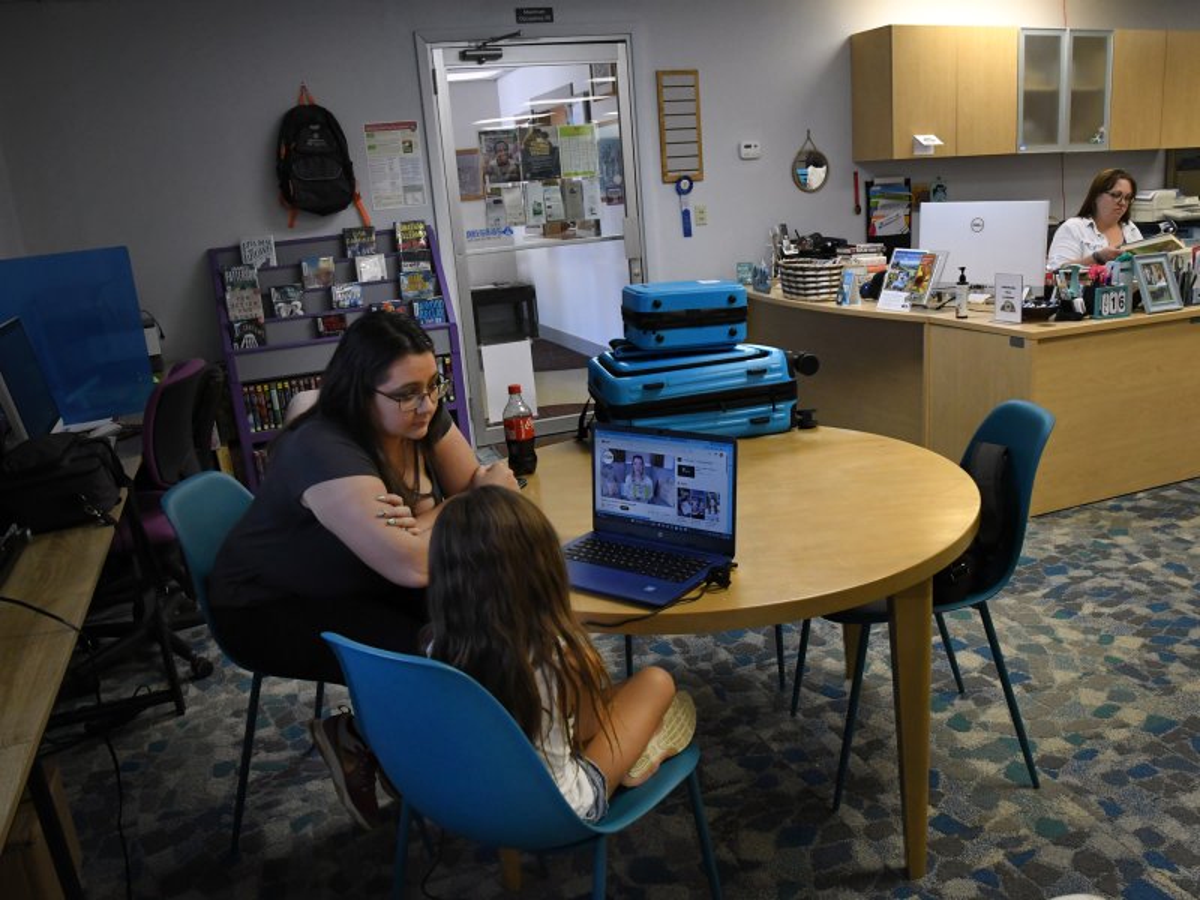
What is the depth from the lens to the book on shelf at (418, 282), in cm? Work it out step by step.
Edges: (398, 282), (436, 282)
Actual span parallel to the image plane: about 19.5 cm
Span in the image = 436 - 398 = 38 px
Focal length: about 990 px
Depth = focal length * actual span / span in the image = 990 * 19.5 / 38 = 508.0 cm
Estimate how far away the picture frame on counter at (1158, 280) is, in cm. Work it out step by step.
Edges: (1147, 254), (1164, 312)
Actual span parallel to the image plane: about 22.8 cm
Span in the image = sqrt((1164 - 1147)^2 + (312 - 254)^2) = 60 px
Depth = focal length * actual span / span in the image = 990 * 22.8 / 60 = 376.2 cm
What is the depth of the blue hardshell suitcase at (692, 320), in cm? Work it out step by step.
Edges: (622, 318), (747, 313)
Actual span parallel to the image plane: about 35.5 cm
Span in the image = sqrt((747 - 622)^2 + (318 - 313)^2) = 125 px
Depth = focal length * actual span / span in the image = 990 * 35.5 / 125 = 281.2 cm
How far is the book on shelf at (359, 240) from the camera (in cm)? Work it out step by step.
Edges: (342, 242), (376, 242)
Actual span parallel to the image plane: about 17.5 cm
Span in the image = 376 - 342 = 34 px
Depth = focal length * actual span / span in the image = 990 * 17.5 / 34 = 509.6 cm
